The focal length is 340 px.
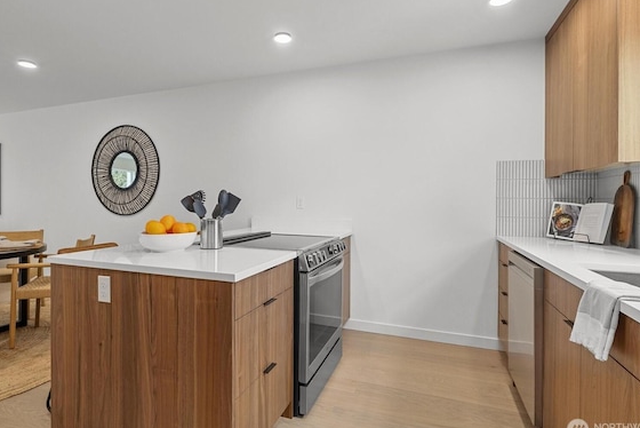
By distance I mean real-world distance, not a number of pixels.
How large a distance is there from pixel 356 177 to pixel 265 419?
6.57 ft

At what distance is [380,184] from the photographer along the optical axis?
2954mm

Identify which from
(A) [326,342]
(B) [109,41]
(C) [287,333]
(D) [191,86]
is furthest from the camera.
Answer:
(D) [191,86]

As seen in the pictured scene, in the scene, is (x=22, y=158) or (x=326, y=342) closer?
(x=326, y=342)

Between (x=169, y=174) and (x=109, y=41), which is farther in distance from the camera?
(x=169, y=174)

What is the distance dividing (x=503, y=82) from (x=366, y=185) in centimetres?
131

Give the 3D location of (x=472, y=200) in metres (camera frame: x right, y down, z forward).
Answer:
(1.21, -0.11, 2.76)

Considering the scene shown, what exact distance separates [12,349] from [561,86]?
4.30 metres

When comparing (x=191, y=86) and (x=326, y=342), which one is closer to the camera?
(x=326, y=342)

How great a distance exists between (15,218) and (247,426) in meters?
5.11

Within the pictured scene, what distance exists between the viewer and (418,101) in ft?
9.31

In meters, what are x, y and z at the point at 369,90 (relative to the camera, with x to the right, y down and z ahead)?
(0.43, -1.08, 2.96)

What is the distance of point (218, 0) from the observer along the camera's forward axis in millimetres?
2006

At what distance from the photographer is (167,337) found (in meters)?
1.34

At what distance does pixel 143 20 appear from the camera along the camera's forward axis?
2.23m

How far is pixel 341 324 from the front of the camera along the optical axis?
253cm

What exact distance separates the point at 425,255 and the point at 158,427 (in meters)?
2.19

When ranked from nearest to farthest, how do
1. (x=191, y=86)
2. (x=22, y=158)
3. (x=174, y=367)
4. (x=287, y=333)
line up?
(x=174, y=367) < (x=287, y=333) < (x=191, y=86) < (x=22, y=158)

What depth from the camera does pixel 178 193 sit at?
3.68 metres

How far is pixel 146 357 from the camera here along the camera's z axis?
1.37 m

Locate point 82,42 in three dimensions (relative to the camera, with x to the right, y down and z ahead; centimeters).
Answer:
(-186, -134, 254)

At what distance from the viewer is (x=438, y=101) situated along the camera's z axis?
9.17 feet

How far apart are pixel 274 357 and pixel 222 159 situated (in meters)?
2.39
